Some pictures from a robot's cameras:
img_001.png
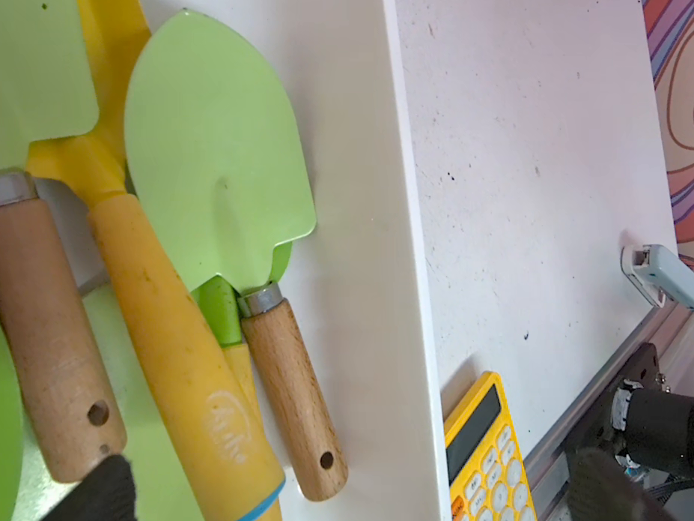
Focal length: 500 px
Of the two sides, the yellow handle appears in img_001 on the left.
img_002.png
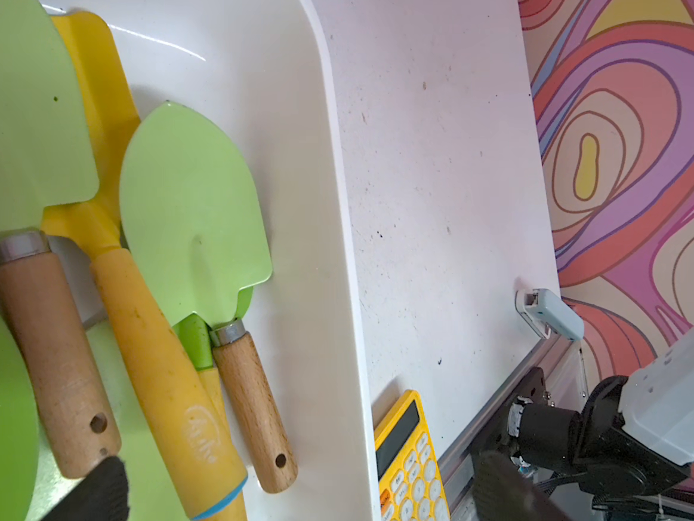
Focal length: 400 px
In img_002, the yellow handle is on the left.
